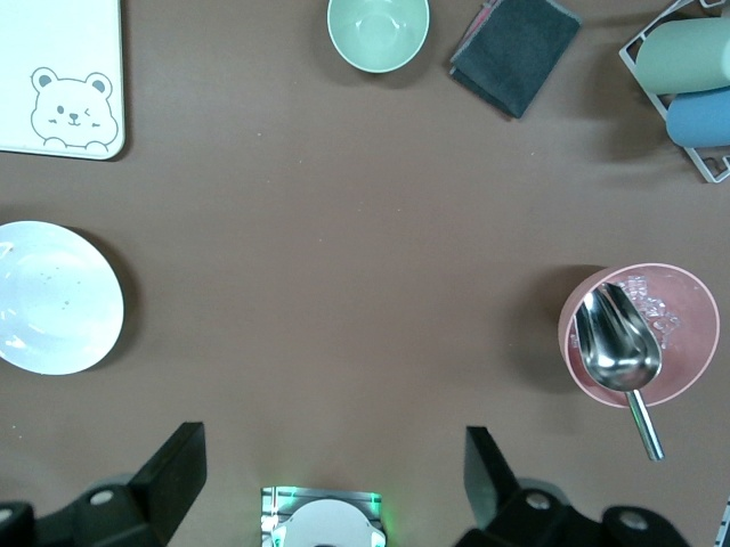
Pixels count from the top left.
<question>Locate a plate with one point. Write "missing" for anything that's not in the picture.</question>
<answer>x=51, y=300</answer>
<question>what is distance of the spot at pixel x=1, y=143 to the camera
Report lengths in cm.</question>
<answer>59.4 centimetres</answer>
